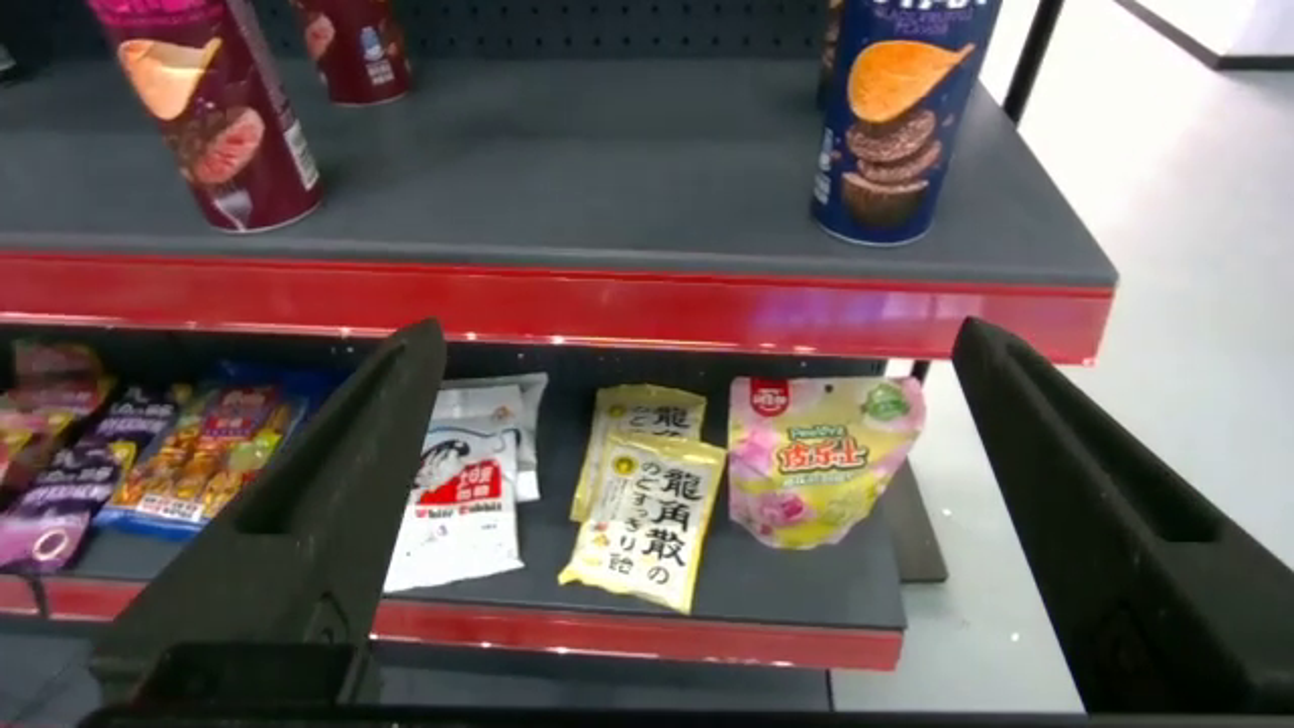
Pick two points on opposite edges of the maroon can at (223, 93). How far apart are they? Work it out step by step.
Actual span ≈ 6.1 cm
Edge pixels: (160, 126), (273, 68)
Span in pixels = sqrt((273 - 160)^2 + (126 - 68)^2) = 127 px
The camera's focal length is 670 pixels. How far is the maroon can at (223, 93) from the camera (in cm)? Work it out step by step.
Depth = focal length * actual span / span in pixels = 670 * 6.1 / 127 = 32.2 cm
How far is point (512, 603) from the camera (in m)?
0.662
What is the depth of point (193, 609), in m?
0.067
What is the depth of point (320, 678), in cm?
6.2
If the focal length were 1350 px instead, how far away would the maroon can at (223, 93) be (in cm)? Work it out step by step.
Depth = focal length * actual span / span in pixels = 1350 * 6.1 / 127 = 64.8 cm
